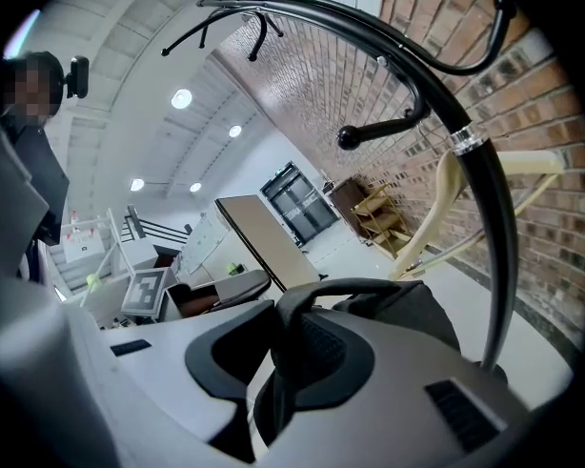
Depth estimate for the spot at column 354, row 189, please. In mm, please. Measured from the camera, the spot at column 354, row 189 is 1786 mm away.
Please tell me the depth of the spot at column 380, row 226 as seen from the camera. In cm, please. From where the picture was taken, the spot at column 380, row 226 is about 126.6 cm away.
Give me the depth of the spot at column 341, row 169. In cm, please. From where the picture was taken, the spot at column 341, row 169 is about 212.0 cm away.
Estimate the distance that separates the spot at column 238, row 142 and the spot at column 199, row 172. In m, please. The direct distance between the spot at column 238, row 142 and the spot at column 199, row 172 works out to 2.049 m.
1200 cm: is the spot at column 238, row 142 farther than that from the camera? No.
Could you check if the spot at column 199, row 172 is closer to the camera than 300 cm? No.
